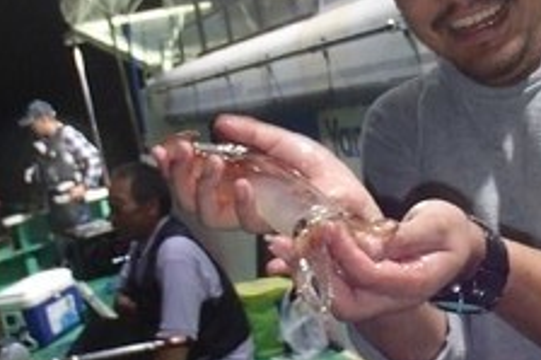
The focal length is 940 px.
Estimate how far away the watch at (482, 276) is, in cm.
68.0
